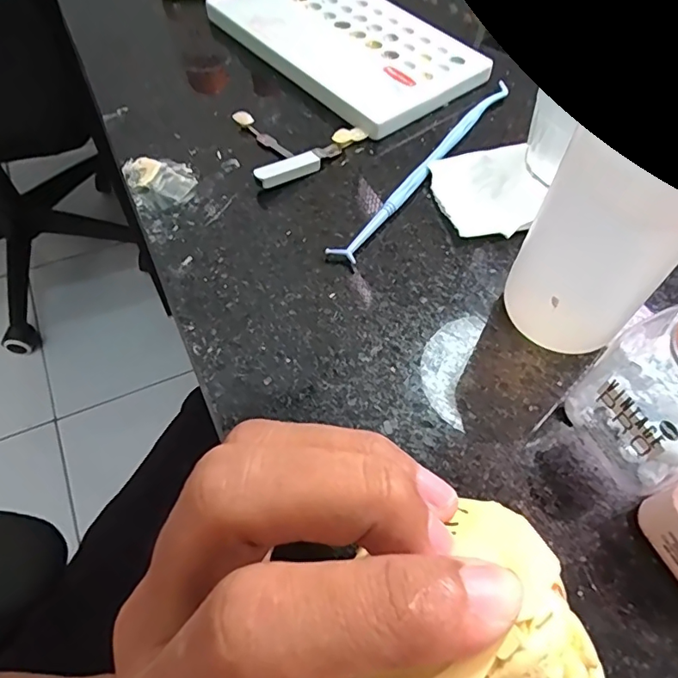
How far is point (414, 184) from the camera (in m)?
0.25
